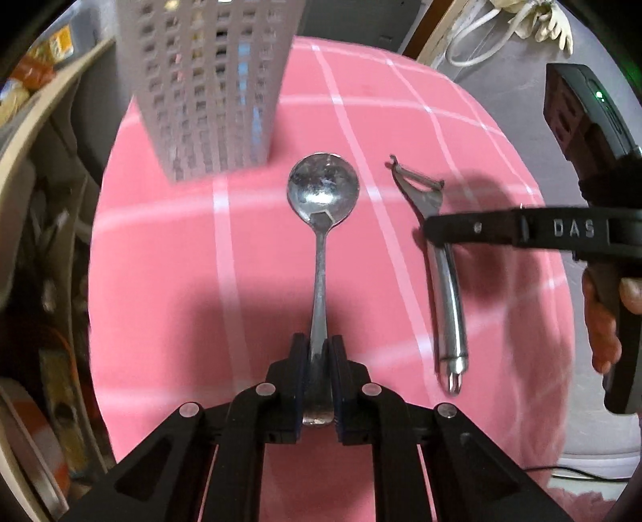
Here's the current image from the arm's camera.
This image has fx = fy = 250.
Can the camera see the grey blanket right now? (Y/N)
N
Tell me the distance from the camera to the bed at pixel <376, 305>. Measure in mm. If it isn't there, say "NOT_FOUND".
NOT_FOUND
